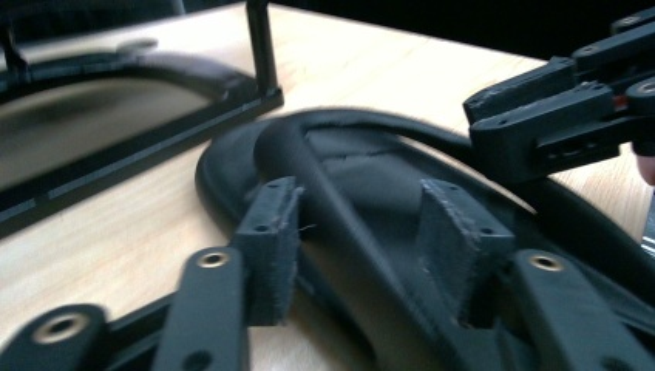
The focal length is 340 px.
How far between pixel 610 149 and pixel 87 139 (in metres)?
0.306

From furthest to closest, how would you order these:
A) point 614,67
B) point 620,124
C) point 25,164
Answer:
point 25,164 > point 614,67 > point 620,124

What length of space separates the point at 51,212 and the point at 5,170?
0.075 meters

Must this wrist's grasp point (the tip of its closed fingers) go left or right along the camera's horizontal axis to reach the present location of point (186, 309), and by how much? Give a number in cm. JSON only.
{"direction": "left", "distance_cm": 3.2}

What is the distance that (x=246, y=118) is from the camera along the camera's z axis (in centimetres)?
26.0

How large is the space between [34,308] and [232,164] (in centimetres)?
10.5

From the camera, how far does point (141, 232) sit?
0.577ft

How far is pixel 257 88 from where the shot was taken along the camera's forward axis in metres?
0.277

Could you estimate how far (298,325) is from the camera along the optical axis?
124mm

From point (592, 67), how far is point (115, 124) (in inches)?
11.99

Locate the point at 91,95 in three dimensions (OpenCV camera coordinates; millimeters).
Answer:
(-219, -84, 309)

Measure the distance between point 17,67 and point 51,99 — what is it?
0.044m

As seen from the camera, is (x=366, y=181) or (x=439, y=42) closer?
(x=366, y=181)

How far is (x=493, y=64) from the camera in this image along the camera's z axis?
13.70 inches

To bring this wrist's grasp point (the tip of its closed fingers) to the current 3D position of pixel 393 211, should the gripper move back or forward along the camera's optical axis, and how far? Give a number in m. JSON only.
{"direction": "forward", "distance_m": 0.030}

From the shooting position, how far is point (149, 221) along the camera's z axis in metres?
0.182

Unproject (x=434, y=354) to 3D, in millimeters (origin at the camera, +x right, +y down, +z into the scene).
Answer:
(23, 36, 72)

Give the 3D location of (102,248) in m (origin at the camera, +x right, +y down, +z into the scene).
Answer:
(-0.114, 0.032, 0.168)

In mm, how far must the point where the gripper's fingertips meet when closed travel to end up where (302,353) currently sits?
58

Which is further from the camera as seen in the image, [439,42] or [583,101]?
[439,42]

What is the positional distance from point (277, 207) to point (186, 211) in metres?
0.126

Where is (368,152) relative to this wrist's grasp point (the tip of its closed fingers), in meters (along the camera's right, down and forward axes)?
(0.010, -0.024, 0.051)

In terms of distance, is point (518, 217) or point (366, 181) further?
point (366, 181)

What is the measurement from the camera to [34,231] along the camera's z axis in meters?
0.179

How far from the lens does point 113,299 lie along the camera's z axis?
146mm

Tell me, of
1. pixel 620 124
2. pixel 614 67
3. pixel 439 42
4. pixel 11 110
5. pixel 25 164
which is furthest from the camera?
pixel 439 42

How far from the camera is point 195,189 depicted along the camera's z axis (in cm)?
20.3
